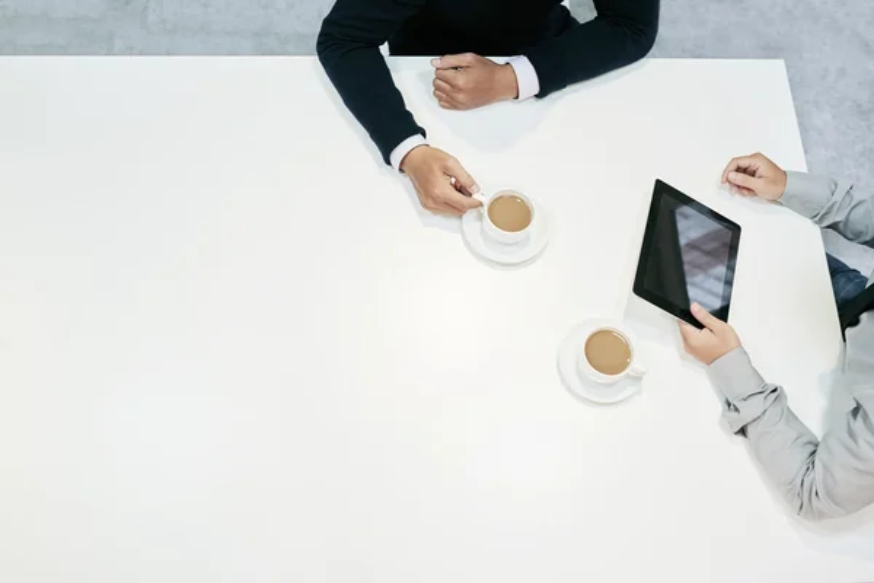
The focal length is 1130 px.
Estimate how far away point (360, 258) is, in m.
1.95
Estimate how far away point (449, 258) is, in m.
1.97
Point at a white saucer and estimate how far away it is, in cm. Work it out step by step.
Position in the image: (507, 249)
Edges: (465, 239), (548, 235)
Size in pixels = sqrt((548 - 465)^2 + (239 - 235)^2) = 83 px
Actual size: about 14.4 cm
Depth = focal length * actual size / size in pixels = 1130 * 14.4 / 83 = 196.0 cm
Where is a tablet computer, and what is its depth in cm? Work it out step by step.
Position in the image: (686, 257)
Edges: (672, 187), (699, 327)
Size in pixels = sqrt((699 - 672)^2 + (327 - 187)^2) = 143 px
Actual size: about 24.6 cm
Depth = focal length * actual size / size in pixels = 1130 * 24.6 / 143 = 194.4 cm
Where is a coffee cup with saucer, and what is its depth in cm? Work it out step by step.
Position in the image: (510, 232)
Edges: (462, 226), (546, 228)
Size in pixels = sqrt((546 - 462)^2 + (228 - 226)^2) = 84 px
Actual size: about 14.6 cm
Depth = focal length * actual size / size in pixels = 1130 * 14.6 / 84 = 196.4 cm
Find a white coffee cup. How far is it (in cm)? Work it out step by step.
Position in the image: (611, 378)
Edges: (577, 363), (637, 354)
Size in pixels = sqrt((637 - 577)^2 + (363 - 354)^2) = 61 px
Actual size: about 9.9 cm
Depth = focal length * actual size / size in pixels = 1130 * 9.9 / 61 = 183.4 cm
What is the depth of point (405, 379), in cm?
187.7
